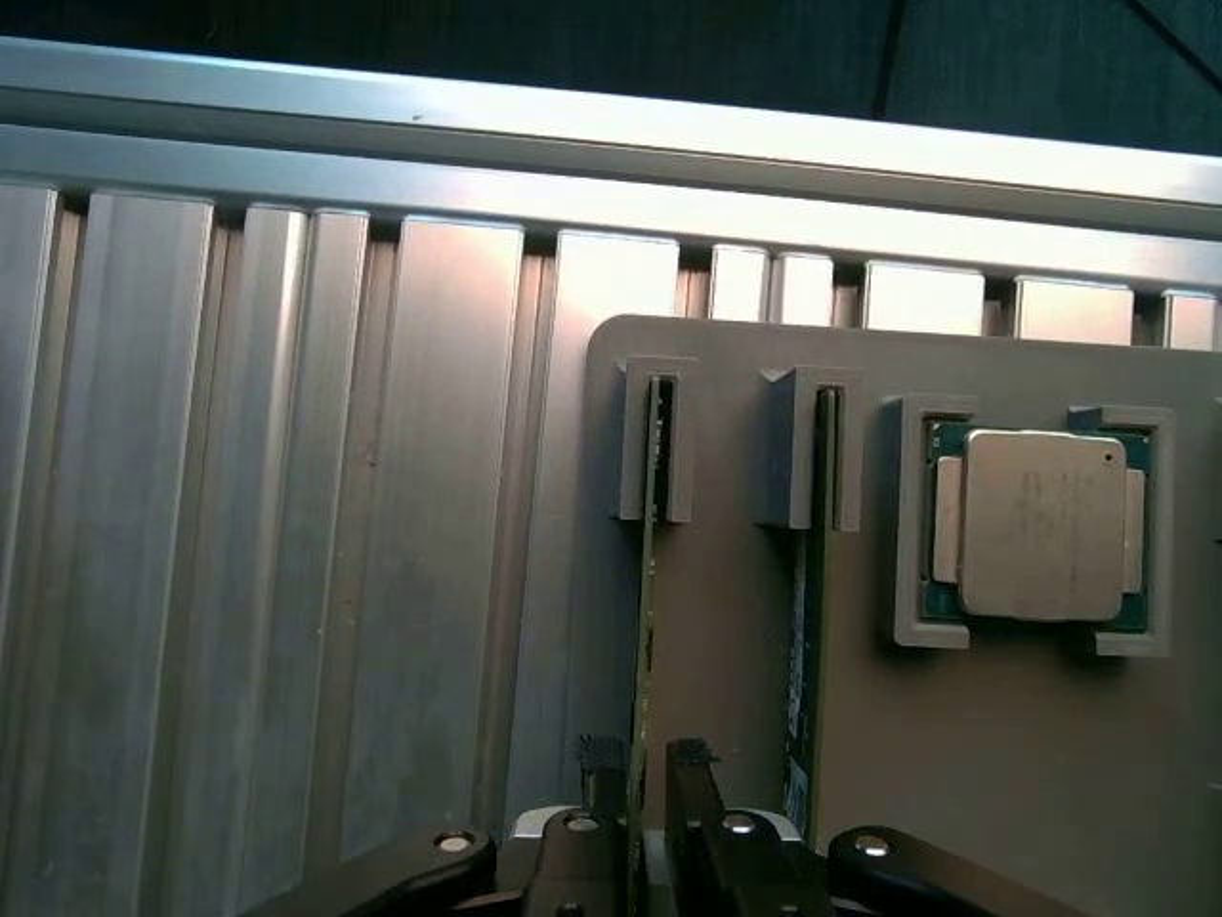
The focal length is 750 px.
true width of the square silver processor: 37 mm
